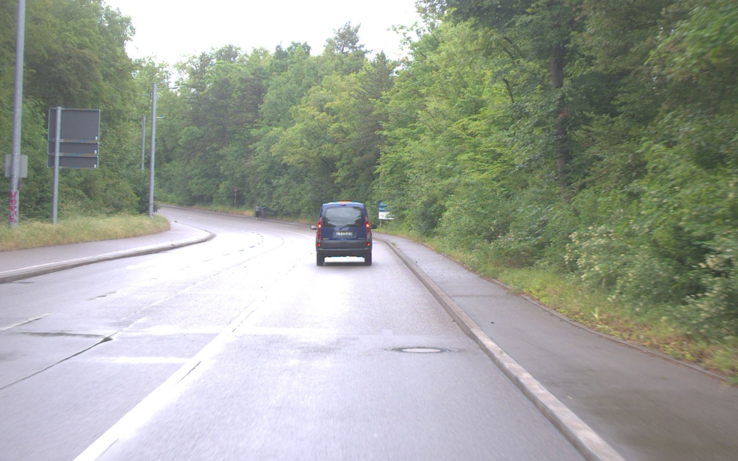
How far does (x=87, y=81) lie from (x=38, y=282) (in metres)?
41.9

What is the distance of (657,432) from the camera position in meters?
9.40

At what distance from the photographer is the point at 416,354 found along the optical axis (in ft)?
52.4

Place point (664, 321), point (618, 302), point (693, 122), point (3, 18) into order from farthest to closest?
point (3, 18)
point (693, 122)
point (618, 302)
point (664, 321)

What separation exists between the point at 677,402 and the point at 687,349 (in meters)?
4.24

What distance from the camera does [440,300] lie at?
81.2 ft

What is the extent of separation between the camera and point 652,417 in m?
10.1

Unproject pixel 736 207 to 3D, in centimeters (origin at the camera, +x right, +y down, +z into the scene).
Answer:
(405, -26, 1519)

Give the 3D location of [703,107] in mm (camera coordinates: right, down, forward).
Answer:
(4932, -1801, 20334)

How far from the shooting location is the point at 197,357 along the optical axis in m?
14.9

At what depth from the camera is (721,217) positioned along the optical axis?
54.4ft

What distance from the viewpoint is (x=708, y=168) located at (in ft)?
63.0

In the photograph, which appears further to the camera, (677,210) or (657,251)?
(677,210)

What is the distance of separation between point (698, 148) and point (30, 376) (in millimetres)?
9930

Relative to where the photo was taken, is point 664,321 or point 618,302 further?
point 618,302

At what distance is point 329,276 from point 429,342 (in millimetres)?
15753

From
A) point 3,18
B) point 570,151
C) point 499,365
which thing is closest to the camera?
point 499,365

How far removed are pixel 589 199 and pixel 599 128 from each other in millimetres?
2562

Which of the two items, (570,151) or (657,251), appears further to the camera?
(570,151)

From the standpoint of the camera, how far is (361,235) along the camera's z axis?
127 ft

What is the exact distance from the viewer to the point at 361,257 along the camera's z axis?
3917 centimetres

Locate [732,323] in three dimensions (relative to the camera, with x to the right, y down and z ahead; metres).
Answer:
(4.03, 1.02, 15.27)

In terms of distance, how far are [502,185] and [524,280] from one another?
19282 millimetres
